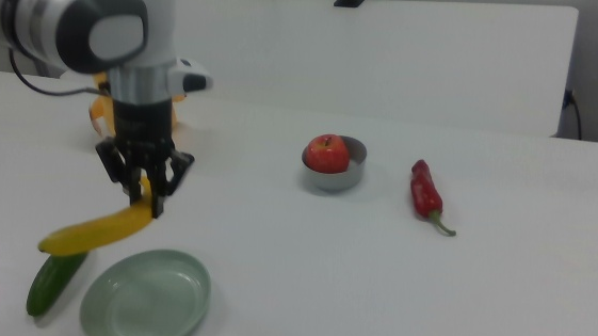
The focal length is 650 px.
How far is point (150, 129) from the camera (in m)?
0.809
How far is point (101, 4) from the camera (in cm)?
67.7
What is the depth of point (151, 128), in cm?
80.9
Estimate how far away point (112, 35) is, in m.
0.690
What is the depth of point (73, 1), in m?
0.665
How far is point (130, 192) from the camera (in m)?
0.883
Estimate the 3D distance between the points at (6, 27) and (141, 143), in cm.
22.1
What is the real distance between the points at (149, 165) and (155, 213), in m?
0.078
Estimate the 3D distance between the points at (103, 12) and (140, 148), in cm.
22.4
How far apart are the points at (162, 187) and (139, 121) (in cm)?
11.0
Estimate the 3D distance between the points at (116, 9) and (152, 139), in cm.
19.0
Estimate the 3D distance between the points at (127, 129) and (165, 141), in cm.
5.3
